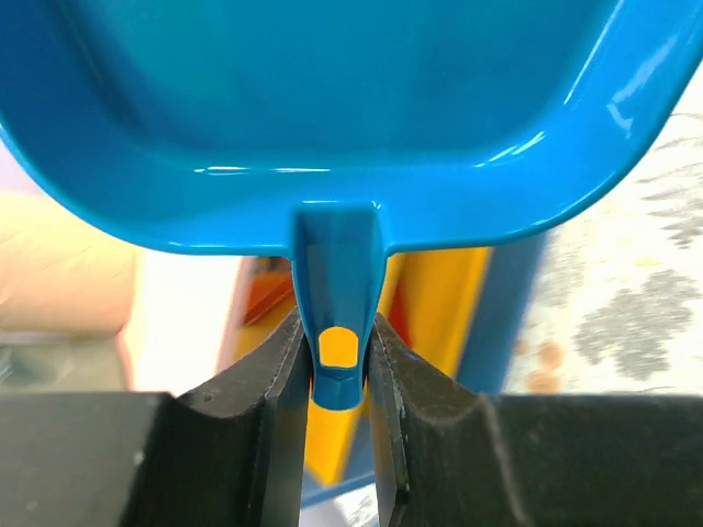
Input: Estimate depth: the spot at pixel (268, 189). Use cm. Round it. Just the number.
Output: 10
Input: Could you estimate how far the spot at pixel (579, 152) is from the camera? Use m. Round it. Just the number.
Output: 0.09
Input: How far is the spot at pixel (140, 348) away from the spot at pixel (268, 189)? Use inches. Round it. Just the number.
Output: 11
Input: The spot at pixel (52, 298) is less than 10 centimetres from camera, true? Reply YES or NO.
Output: NO
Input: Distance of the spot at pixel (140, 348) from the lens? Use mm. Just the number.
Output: 330
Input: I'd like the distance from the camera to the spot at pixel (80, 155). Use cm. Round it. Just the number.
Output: 8
